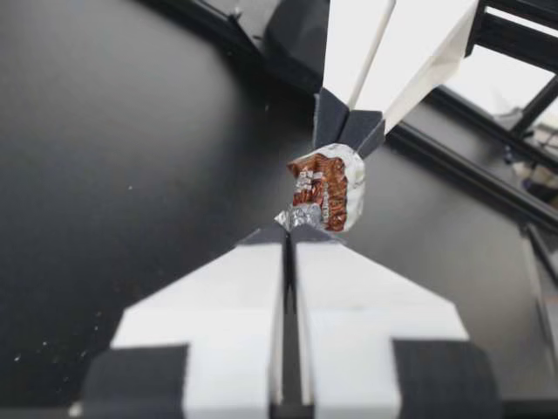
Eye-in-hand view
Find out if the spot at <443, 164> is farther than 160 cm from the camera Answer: no
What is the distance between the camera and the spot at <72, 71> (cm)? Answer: 44.5 cm
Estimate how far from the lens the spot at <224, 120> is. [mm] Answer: 499 mm
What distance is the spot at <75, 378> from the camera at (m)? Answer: 0.283 m
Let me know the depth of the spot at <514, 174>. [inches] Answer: 28.6 in
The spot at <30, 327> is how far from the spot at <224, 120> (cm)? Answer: 26.3 cm
